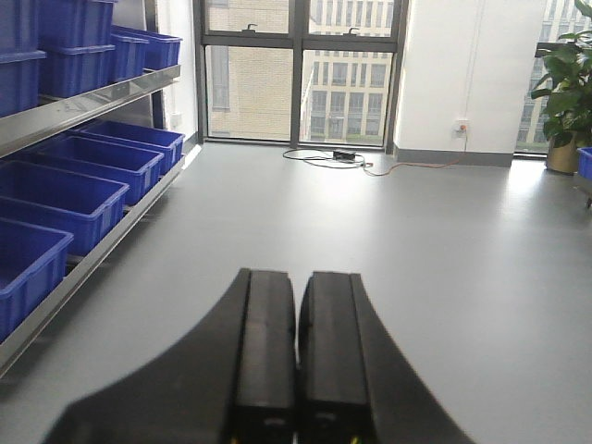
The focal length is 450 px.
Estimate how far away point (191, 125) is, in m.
3.688
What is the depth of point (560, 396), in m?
1.299
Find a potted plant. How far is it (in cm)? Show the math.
Pixel: (568, 62)
Edges: (561, 35), (561, 171)
Span in pixels = 171 − 35 = 136 px
Physical span ≈ 102.8 cm
Depth = focal length × physical span ÷ span in pixels = 450 × 102.8 ÷ 136 = 340.1 cm
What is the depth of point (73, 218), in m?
1.465
